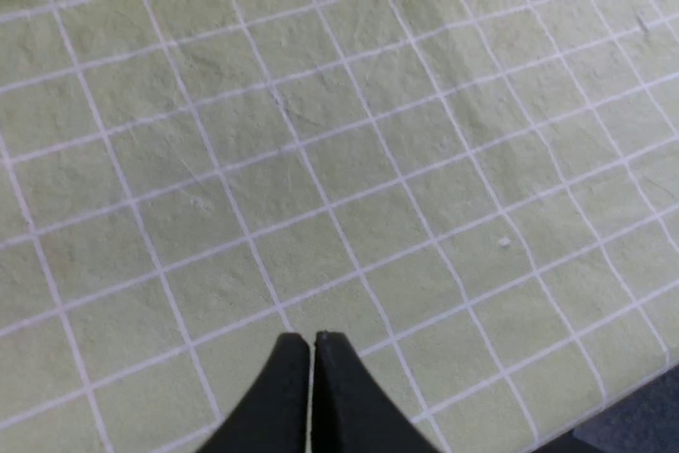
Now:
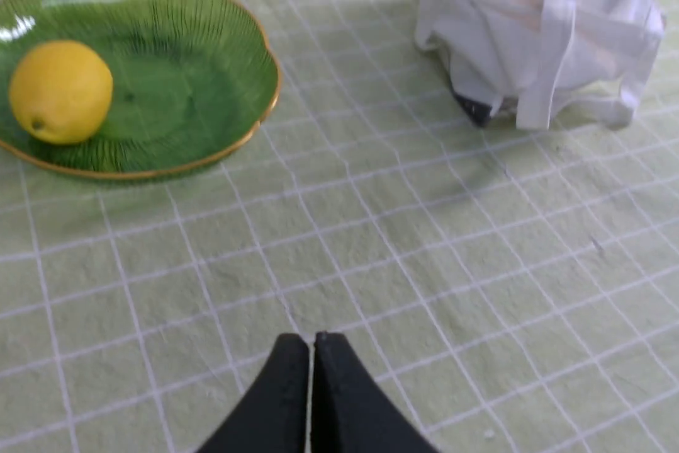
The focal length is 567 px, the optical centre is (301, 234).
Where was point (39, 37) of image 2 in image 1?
out of view
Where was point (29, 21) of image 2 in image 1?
out of view
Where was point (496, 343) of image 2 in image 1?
[520, 142]
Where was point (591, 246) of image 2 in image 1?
[636, 27]
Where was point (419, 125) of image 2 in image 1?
out of view
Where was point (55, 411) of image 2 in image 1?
[14, 222]
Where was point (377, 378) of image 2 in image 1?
[384, 183]
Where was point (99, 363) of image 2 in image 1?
[59, 168]
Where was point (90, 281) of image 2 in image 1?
[35, 67]
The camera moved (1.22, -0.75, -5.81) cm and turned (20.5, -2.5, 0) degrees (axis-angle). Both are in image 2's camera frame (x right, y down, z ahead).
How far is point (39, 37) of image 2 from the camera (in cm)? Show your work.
In image 1: out of view, so can't triangulate
Depth by eye ≈ 49.0 cm
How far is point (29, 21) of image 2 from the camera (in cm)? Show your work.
In image 1: out of view, so can't triangulate
Depth by eye ≈ 48.3 cm
